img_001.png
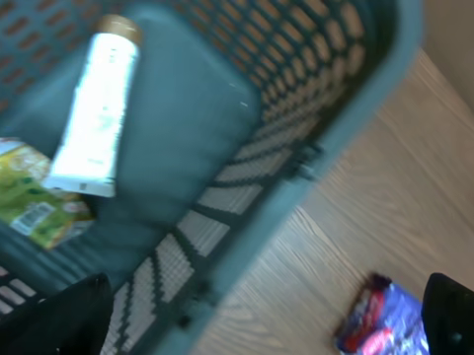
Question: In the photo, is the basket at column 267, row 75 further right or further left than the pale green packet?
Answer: right

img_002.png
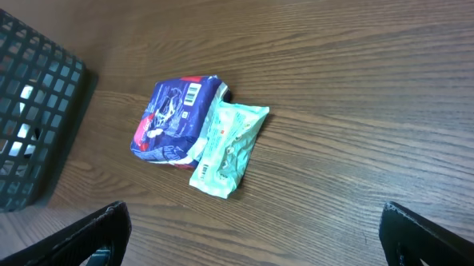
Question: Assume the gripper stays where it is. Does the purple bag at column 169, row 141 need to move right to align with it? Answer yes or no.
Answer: yes

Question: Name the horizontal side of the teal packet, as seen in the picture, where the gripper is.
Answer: right

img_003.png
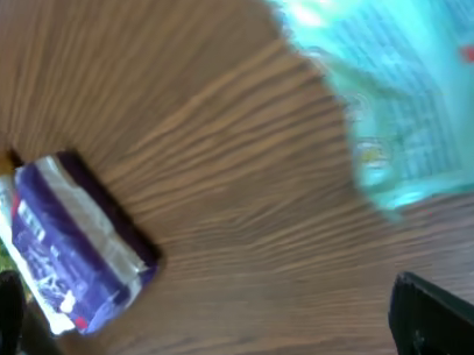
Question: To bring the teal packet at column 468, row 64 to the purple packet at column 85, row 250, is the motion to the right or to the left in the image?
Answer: left

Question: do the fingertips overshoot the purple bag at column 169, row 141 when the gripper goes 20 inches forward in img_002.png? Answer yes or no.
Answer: yes

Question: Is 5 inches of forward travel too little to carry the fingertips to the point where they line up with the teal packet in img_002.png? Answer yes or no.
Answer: yes

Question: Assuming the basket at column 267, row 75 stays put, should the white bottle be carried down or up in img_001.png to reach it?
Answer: up

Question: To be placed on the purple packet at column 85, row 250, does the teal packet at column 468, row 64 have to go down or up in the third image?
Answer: down

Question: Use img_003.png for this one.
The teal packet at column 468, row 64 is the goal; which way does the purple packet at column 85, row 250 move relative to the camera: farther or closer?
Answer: closer

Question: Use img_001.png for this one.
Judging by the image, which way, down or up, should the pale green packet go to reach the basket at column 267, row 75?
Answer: up

